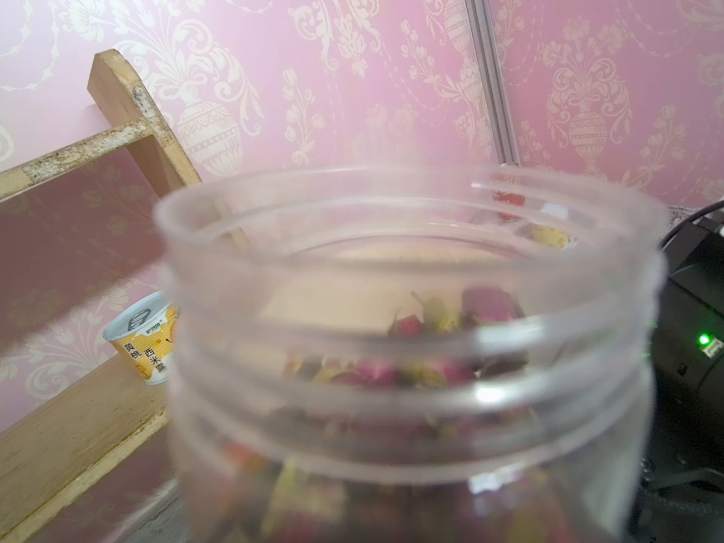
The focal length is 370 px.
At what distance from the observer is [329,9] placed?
2.030ft

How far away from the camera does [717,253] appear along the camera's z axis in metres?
0.146

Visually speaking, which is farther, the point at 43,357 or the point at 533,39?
the point at 533,39

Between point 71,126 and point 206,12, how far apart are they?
221 millimetres

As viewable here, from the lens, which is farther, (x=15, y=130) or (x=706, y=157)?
(x=706, y=157)

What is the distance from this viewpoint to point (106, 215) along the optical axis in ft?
1.738

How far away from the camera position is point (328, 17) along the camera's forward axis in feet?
2.033

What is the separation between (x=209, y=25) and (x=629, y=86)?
0.711 meters

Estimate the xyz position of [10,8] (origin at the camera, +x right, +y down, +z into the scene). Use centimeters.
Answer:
(-37.6, -26.9, 44.8)

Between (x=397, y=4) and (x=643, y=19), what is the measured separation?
1.411 ft

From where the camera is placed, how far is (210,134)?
0.569m

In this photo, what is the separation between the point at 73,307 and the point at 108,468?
256 millimetres

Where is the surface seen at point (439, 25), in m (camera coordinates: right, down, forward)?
(0.163, -0.475, 0.737)

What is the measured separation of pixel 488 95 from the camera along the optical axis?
839 millimetres

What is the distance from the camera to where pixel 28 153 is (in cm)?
48.1

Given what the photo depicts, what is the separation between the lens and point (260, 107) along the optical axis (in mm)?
595

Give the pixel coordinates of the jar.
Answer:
[412,293]

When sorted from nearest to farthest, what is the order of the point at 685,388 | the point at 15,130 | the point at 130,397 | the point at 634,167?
the point at 685,388, the point at 130,397, the point at 15,130, the point at 634,167
